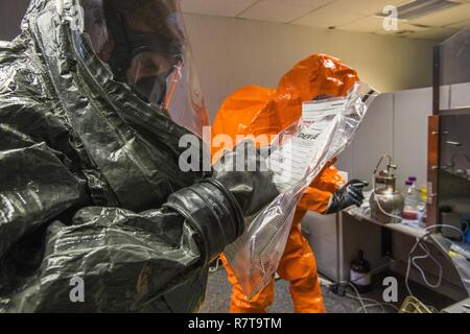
Of pixel column 200, row 242 and pixel column 352, row 231, the lower depth value goes to pixel column 200, row 242.
The z-distance from the camera to pixel column 379, row 164 is 2.5 metres.
Comparing the plastic bottle near column 360, row 273 with pixel column 252, row 41, the object at greater depth is pixel column 252, row 41.
The distance of pixel column 379, row 164 from the plastic bottle near column 360, row 273 is about 0.7 metres.
